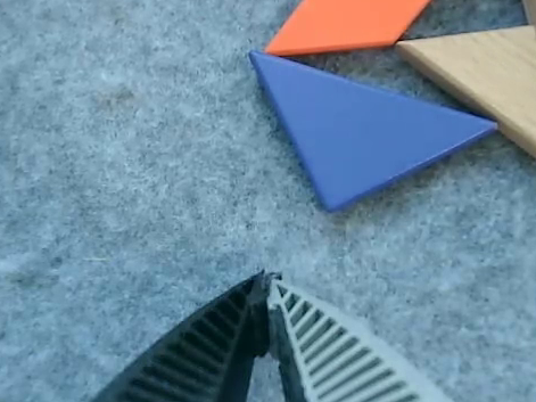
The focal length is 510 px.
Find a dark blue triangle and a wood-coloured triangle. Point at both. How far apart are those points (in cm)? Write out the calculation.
Dark blue triangle: pixel (371, 132), depth ≈ 12.6 cm
Wood-coloured triangle: pixel (491, 75), depth ≈ 12.5 cm
Gap in the image plane ≈ 3.2 cm
Depth gap = 12.6 - 12.5 = 0.1 cm
Total distance = √(gap in the image plane² + depth gap²) = √(3.2² + 0.1²) = 3.2 cm
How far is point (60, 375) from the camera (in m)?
0.139
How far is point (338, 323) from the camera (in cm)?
10.3
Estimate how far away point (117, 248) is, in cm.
14.0
